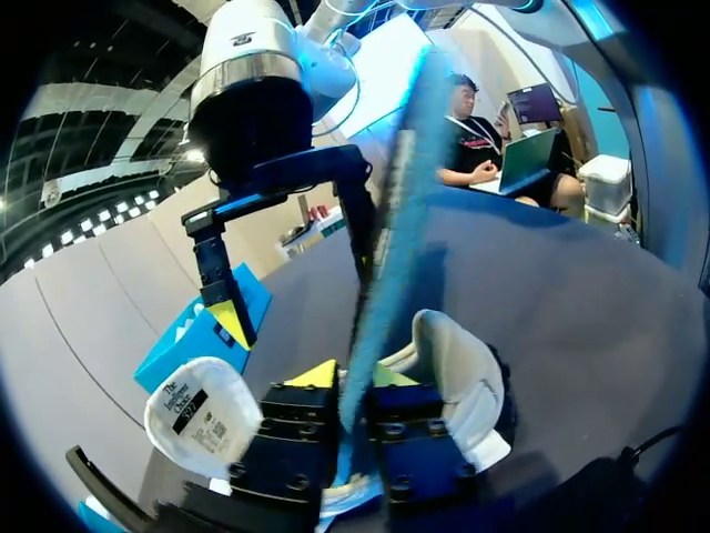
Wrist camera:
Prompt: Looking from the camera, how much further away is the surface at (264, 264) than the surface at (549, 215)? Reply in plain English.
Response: Compared with the surface at (549, 215), the surface at (264, 264) is farther from the lens by 232.5 centimeters.

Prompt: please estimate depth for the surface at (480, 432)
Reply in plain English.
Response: The range from the camera to the surface at (480, 432) is 9.1 centimeters.

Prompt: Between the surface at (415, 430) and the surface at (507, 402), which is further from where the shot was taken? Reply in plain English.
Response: Comparing the surface at (507, 402) with the surface at (415, 430), the object at greater depth is the surface at (507, 402).

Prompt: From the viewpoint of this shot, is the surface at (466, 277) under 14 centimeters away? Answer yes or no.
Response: No

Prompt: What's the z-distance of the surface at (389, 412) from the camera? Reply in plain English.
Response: The surface at (389, 412) sits 7.3 centimeters from the camera.

